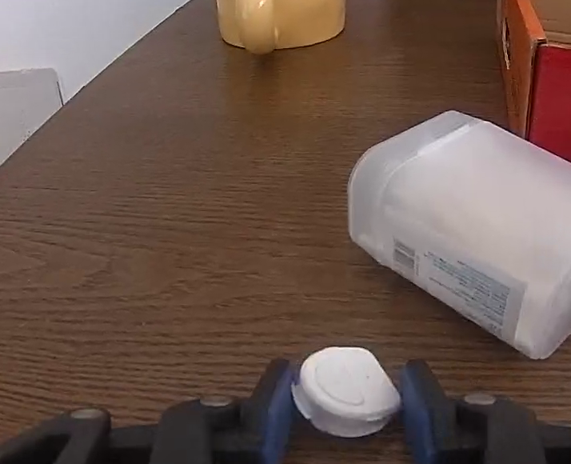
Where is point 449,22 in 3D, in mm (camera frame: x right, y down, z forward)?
(127, -167, 440)

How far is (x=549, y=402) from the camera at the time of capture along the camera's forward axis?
0.523ft

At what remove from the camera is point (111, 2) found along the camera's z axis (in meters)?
0.794

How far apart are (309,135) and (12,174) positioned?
0.164 meters

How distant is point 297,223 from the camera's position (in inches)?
9.52

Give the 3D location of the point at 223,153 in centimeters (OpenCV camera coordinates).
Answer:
(-3.1, -3.9, 29.5)

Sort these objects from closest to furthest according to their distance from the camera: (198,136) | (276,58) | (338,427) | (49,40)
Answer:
(338,427), (198,136), (276,58), (49,40)

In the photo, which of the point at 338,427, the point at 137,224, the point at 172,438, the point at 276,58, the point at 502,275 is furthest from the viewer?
the point at 276,58

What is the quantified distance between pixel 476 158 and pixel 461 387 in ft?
0.243

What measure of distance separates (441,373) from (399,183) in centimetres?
6.1

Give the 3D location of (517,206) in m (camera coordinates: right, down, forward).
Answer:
(0.069, -0.008, 0.169)

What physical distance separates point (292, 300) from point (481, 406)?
0.361 feet

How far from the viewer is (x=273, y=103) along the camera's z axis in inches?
13.17

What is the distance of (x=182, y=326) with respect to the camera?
0.203 metres

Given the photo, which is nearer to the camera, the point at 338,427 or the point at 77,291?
the point at 338,427

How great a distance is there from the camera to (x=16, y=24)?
850mm

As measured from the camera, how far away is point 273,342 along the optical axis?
193 mm

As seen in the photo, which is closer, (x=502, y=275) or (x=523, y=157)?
(x=502, y=275)

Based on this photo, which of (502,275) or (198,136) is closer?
(502,275)

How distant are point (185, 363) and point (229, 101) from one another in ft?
0.642

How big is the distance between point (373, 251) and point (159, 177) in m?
0.123

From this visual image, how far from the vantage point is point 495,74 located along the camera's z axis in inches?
13.83

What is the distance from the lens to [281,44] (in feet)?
1.330
